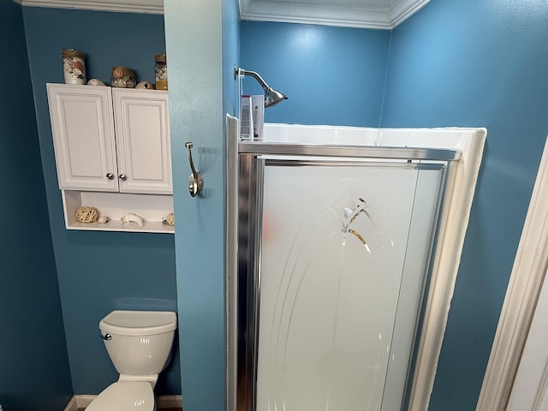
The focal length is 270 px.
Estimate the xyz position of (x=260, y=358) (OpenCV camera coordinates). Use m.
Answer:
(-0.05, 0.59, 1.03)

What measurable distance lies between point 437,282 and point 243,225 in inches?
30.6

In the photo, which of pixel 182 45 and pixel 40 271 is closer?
pixel 182 45

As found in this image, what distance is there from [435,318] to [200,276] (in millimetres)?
903

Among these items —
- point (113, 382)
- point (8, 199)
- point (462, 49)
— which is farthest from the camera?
point (113, 382)

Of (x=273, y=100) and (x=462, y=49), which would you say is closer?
(x=462, y=49)

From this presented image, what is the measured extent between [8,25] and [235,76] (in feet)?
3.54

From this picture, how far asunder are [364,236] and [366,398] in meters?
0.77

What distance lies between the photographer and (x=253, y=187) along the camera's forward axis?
0.86 meters

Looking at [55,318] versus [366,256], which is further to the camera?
[55,318]

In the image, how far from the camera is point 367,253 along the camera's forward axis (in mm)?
1001

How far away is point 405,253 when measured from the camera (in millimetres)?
1033

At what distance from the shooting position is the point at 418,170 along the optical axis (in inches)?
37.5

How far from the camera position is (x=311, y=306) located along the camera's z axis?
1.02 m

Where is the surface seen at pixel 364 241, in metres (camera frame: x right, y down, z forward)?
(0.33, 0.13, 0.99)

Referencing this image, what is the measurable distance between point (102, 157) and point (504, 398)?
6.03 feet

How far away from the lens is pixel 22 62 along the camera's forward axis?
1299 millimetres

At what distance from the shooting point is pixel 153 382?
160cm

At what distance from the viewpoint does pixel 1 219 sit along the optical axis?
47.5 inches

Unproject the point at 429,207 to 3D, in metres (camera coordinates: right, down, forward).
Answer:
(0.58, 0.01, 1.00)

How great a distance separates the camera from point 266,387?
3.55 feet

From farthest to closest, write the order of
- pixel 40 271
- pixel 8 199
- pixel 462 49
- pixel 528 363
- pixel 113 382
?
pixel 113 382 → pixel 40 271 → pixel 8 199 → pixel 462 49 → pixel 528 363

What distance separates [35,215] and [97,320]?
29.4 inches
